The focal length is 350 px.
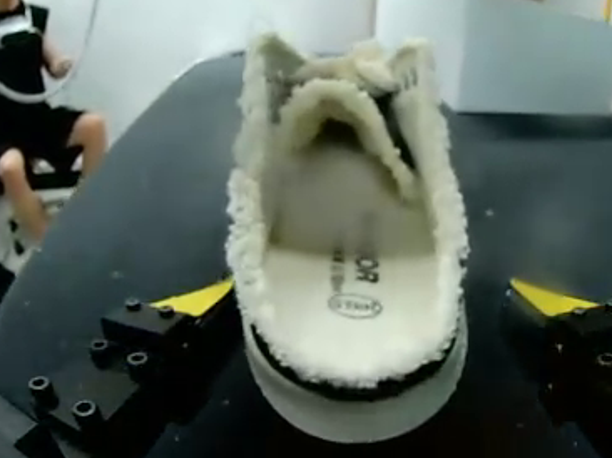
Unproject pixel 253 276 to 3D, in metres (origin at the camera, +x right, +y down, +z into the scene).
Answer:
(-0.014, 0.012, 0.091)

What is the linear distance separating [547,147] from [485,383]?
10.43 inches

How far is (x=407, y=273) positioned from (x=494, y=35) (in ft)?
1.074

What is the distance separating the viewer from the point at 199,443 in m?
0.102

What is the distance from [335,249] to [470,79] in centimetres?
31.0

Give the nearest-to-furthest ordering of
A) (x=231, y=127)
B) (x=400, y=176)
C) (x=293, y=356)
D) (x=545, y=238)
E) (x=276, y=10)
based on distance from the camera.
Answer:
(x=293, y=356)
(x=400, y=176)
(x=545, y=238)
(x=231, y=127)
(x=276, y=10)

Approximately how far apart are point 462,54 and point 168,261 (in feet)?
1.099

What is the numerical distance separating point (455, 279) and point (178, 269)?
0.434 feet

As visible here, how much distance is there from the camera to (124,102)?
1.518 meters

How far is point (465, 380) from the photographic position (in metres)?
0.115

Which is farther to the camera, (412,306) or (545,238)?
(545,238)

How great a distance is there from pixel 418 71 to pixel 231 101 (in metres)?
0.318

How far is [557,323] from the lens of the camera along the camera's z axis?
2.61 inches

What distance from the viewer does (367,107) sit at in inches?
5.31

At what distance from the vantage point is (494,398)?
0.106 metres

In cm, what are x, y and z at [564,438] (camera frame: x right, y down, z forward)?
(8.3, 8.1, 8.4)

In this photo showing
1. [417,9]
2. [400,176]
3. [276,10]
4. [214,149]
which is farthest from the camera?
[276,10]

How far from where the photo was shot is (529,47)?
30.2 cm

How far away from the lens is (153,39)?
53.26 inches

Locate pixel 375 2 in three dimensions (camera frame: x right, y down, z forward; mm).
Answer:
(268, -970, 1282)

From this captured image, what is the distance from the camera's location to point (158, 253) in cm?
18.2

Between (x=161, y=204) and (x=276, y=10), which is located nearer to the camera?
(x=161, y=204)
